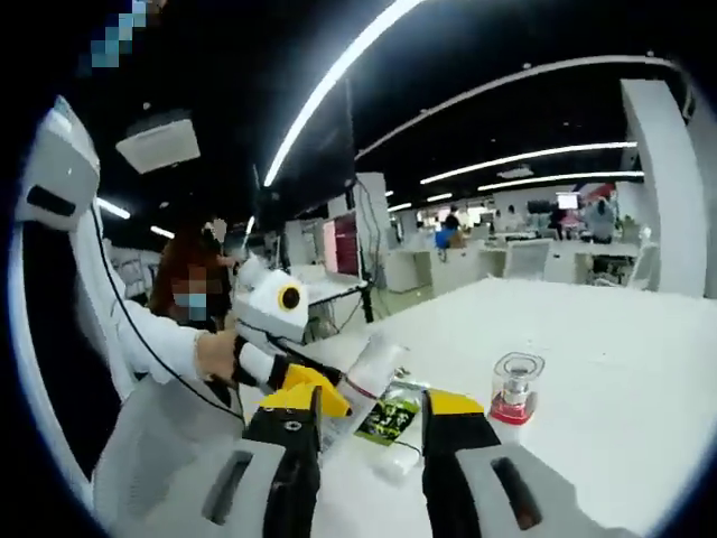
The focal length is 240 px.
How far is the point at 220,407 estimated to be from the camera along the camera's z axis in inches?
11.88

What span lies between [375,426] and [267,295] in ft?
0.846

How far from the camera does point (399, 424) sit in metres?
0.314

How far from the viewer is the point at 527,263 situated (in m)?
1.620

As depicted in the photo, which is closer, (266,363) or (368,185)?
(266,363)

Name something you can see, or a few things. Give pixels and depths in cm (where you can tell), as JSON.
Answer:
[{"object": "green-printed sachet", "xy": [390, 416], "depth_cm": 33.5}, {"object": "table", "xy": [605, 359]}, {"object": "white tube", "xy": [376, 363], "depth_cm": 14.8}]

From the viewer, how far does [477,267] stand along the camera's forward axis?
2.624 meters

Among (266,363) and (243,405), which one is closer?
(266,363)

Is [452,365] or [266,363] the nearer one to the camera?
[266,363]

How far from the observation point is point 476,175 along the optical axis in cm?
494.3

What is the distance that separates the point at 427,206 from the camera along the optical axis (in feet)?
18.084

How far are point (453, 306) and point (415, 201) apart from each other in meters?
5.127

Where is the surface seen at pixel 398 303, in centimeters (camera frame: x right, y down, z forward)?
(39.6, 36.2, 369.4)

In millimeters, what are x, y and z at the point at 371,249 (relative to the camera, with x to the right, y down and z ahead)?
(-33, -624, 4777)

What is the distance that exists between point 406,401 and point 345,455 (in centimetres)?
14.4

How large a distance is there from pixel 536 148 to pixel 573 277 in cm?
325.5

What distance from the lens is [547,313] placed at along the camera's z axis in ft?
1.912

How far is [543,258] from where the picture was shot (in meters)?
1.592
